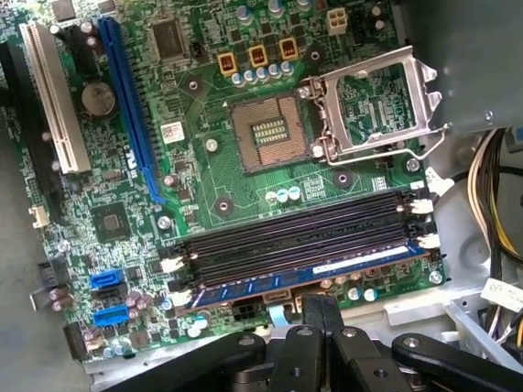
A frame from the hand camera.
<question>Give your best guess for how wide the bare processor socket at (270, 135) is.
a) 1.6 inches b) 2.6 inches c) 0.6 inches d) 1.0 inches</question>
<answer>a</answer>
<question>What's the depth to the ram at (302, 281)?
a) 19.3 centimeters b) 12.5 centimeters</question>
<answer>a</answer>
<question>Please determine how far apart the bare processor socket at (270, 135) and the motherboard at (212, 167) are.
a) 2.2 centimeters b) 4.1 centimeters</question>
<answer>b</answer>
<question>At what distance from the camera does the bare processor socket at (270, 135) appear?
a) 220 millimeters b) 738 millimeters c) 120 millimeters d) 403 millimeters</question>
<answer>a</answer>
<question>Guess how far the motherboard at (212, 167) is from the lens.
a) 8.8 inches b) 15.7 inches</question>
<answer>a</answer>
